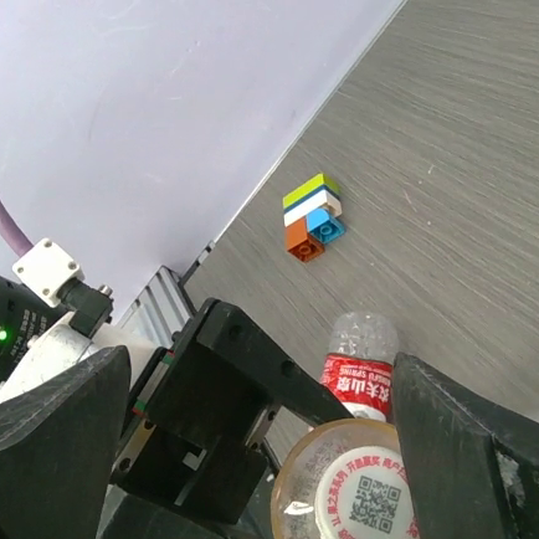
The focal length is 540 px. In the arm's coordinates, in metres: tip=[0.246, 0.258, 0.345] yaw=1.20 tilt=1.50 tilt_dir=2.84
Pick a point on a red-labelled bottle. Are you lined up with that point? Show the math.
Red-labelled bottle: at (355, 373)
Spot straight below the gripper: (364, 416)
Gap right in the picture ≈ -0.136 m
Gap up in the picture ≈ 0.139 m
Picture right, in the arm's axes = (cos(yaw), sin(yaw)) = (cos(1.20), sin(1.20)) = (0.362, 0.932)
Picture up, in the arm's axes = (-sin(yaw), cos(yaw)) = (-0.932, 0.362)
Move = gap right × picture right + gap up × picture up = -0.136 × (0.362, 0.932) + 0.139 × (-0.932, 0.362) = (-0.179, -0.076) m
Target = tip + move = (0.246, 0.258) + (-0.179, -0.076) = (0.067, 0.182) m
Length of the move = √((-0.179)² + (-0.076)²) = 0.194 m
Lined up (within 0.02 m)? 0.194 ≥ 0.02, so no
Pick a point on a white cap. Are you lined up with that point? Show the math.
White cap: at (365, 503)
Spot straight below the gripper: (364, 416)
Gap right in the picture ≈ 0.016 m
Gap up in the picture ≈ -0.037 m
Picture right, in the arm's axes = (cos(yaw), sin(yaw)) = (cos(1.20), sin(1.20)) = (0.362, 0.932)
Picture up, in the arm's axes = (-sin(yaw), cos(yaw)) = (-0.932, 0.362)
Move = gap right × picture right + gap up × picture up = 0.016 × (0.362, 0.932) + (-0.037) × (-0.932, 0.362) = (0.040, 0.002) m
Target = tip + move = (0.246, 0.258) + (0.040, 0.002) = (0.286, 0.260) m
Length of the move = √(0.040² + 0.002²) = 0.040 m
Lined up (within 0.02 m)? 0.040 ≥ 0.02, so no
